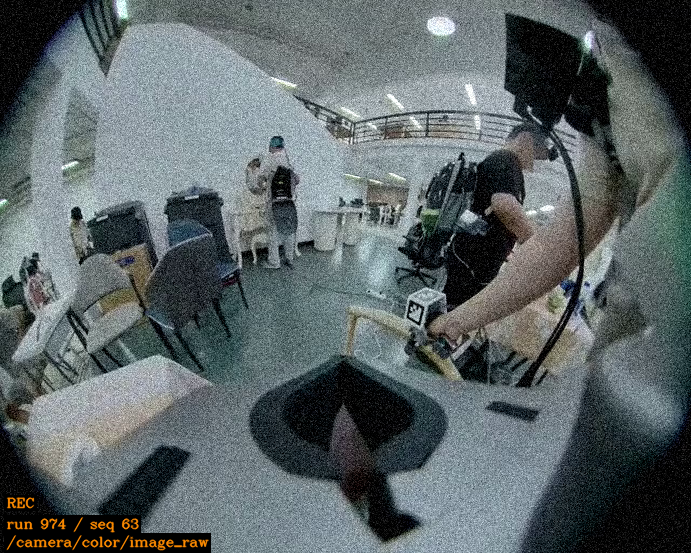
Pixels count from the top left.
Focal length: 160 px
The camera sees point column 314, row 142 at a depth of 2.4 meters.
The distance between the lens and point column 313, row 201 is 2.8 meters.
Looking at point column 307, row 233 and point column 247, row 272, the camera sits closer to point column 247, row 272.
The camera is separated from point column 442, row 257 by 1.8 meters.
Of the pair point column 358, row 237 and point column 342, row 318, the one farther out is point column 358, row 237.
